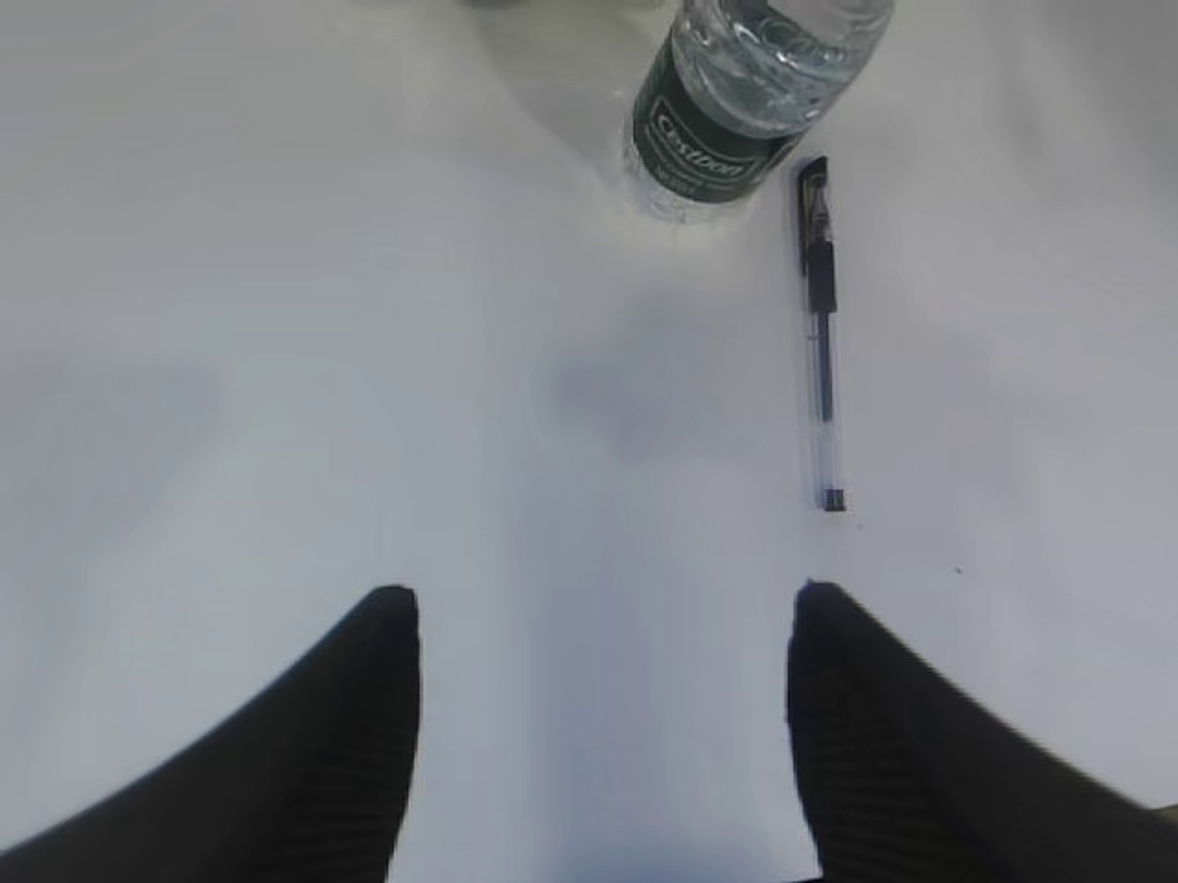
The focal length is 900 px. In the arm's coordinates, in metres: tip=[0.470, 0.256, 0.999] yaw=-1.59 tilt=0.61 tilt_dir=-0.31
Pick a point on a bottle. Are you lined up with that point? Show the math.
Bottle: at (737, 94)
Spot straight below the gripper: (474, 620)
Offset right in the image ≈ 0.069 m
Offset up in the image ≈ 0.164 m
Image right, in the arm's axes = (cos(yaw), sin(yaw)) = (cos(-1.59), sin(-1.59)) = (-0.019, -1.000)
Image up, in the arm's axes = (-sin(yaw), cos(yaw)) = (1.000, -0.019)
Move = offset right × image right + offset up × image up = 0.069 × (-0.019, -1.000) + 0.164 × (1.000, -0.019) = (0.163, -0.072) m
New position = tip + move = (0.470, 0.256) + (0.163, -0.072) = (0.633, 0.184) m
Distance to move = √(0.163² + (-0.072)²) = 0.178 m
Lined up (within 0.02 m)? 0.178 ≥ 0.02, so no
